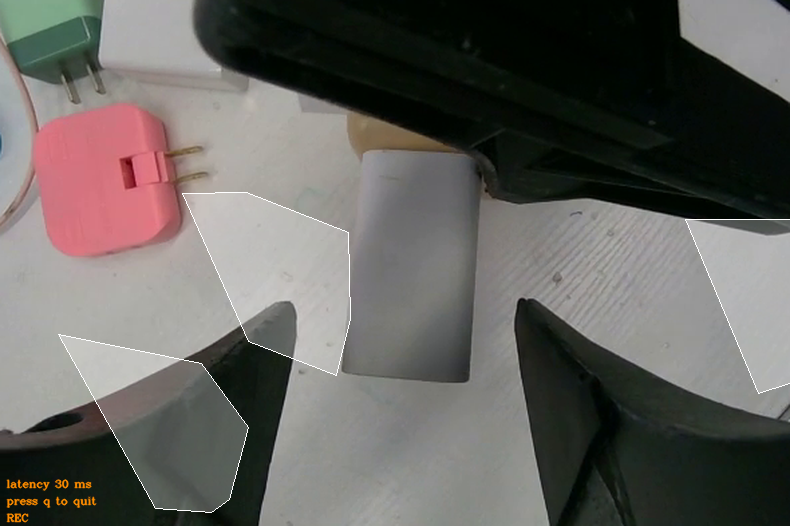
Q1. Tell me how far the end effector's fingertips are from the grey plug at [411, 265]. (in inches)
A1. 1 inch

